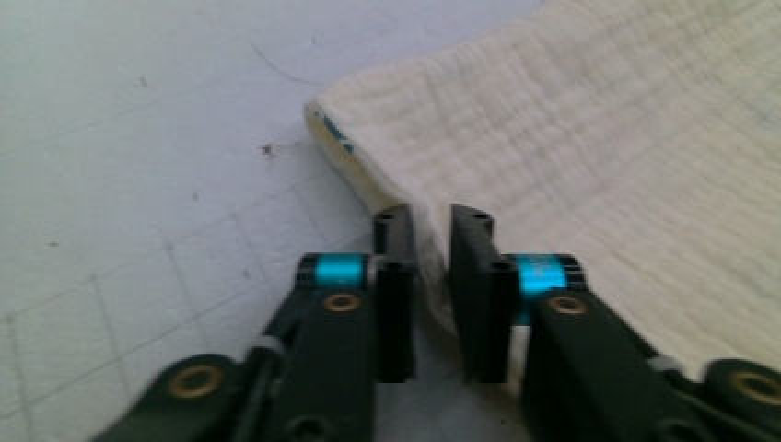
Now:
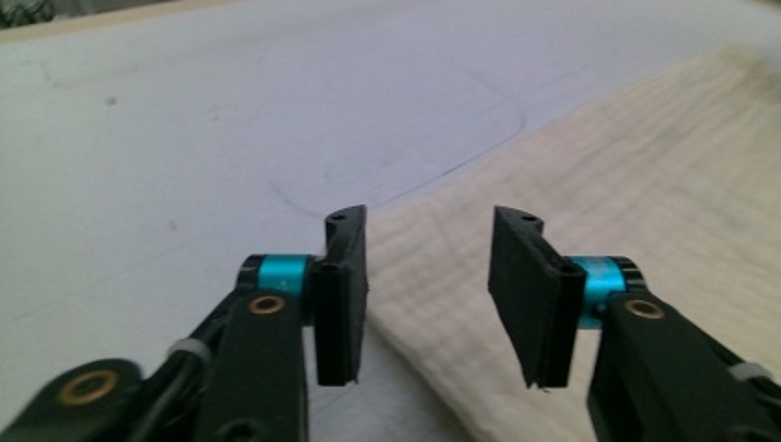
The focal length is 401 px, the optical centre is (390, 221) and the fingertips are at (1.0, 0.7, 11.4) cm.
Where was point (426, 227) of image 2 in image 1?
[417, 89]
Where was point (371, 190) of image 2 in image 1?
[361, 58]
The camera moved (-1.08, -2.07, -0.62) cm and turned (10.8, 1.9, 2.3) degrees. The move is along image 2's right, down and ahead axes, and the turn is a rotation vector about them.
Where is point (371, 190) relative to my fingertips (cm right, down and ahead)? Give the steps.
Same point in image 1: (361, 58)
Lens distortion: small
With the camera's turn undone = (361, 58) rotated by (-10.8, -1.9, -2.3) degrees = (345, 142)
Shift in y = 142 - 190 = -48 px
Pixels from centre = 142 - 221 = -79 px
Depth = (focal length × move down - pixels from centre × move ahead) / shift = (401 × (-2.07) - (-79) × (-0.62)) / (-48) = (-830.07 - 48.98) / (-48) = -879.05 / (-48) = 18.3 cm
Right of the camera = (x - centre x) × depth / focal length = (371 - 390) × 18.3 / 401 = -0.9 cm
Down from the camera = (y - centre y) × depth / focal length = (190 - 221) × 18.3 / 401 = -1.4 cm
From the fingertips = (right, down, depth) - fingertips = (-0.9, -1.4, 18.3) - (1.0, 0.7, 11.4) = (-1.9, -2.1, 6.9) cm
If I closed now, would that point be between the fingertips? no
